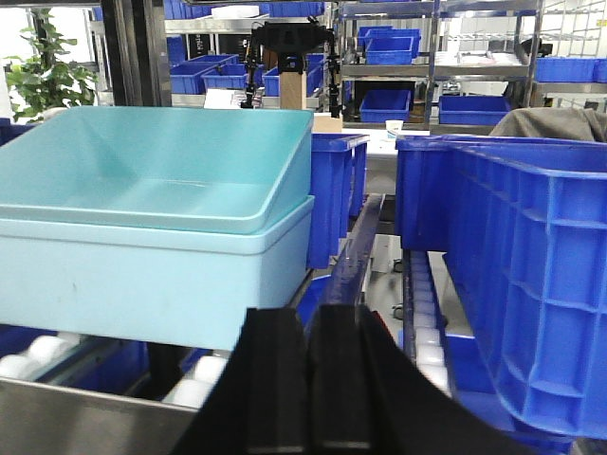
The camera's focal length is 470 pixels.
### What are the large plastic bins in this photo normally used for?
Storing and carrying items

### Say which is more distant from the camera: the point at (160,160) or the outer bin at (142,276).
the point at (160,160)

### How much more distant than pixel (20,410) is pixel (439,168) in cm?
40.4 cm

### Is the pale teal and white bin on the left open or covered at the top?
It is open at the top, with no lid on it.

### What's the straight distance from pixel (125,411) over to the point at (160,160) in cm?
37.6 cm

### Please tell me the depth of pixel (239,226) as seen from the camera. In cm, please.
35.9 cm

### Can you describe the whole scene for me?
A dark gripper points into a storage area with a pale teal and white bin on the left and a large blue bin on the right. The bins in front sit on a low rack with white rollers. Behind them are metal shelves holding more blue bins, and some green leaves show at the upper left.

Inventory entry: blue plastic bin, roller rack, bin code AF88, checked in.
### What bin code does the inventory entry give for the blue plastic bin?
AF88

